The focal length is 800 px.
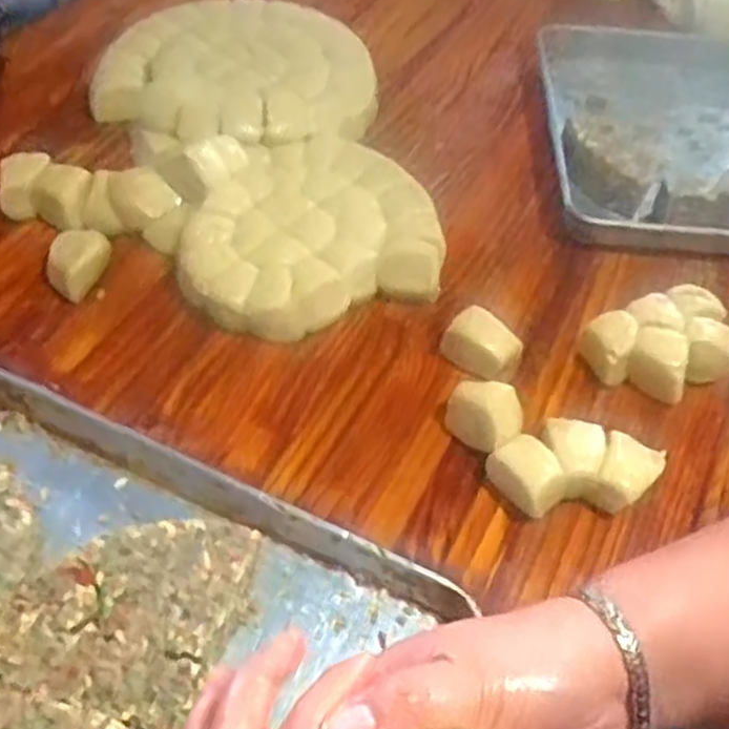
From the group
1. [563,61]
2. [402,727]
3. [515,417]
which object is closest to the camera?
[402,727]

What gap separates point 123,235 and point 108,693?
491 mm

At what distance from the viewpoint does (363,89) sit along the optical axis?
100.8 cm

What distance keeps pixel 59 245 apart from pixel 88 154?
0.19m

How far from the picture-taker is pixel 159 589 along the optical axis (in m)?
0.60

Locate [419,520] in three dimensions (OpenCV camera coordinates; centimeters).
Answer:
(4.6, 13.0, 66.5)

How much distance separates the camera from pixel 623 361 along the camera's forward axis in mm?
748

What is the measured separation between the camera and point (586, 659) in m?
0.30

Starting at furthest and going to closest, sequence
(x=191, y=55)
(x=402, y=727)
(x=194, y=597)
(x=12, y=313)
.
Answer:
(x=191, y=55) > (x=12, y=313) > (x=194, y=597) > (x=402, y=727)

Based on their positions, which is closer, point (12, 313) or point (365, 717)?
point (365, 717)

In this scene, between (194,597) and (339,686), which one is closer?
(339,686)

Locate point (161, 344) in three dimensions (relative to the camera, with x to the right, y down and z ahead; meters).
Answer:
(-0.198, -0.020, 0.789)

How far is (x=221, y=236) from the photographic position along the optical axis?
0.80m

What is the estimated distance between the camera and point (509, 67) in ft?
3.67

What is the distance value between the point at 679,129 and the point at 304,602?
0.80m

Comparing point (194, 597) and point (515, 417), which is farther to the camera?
point (515, 417)

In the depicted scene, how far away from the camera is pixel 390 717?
26.8 centimetres

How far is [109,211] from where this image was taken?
2.824 feet

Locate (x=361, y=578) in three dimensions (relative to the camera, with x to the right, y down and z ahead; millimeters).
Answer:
(-2, 177, 663)

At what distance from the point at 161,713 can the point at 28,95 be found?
785 mm

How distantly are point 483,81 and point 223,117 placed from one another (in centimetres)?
38.3

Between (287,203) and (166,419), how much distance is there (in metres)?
0.27

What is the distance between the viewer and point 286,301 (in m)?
0.76
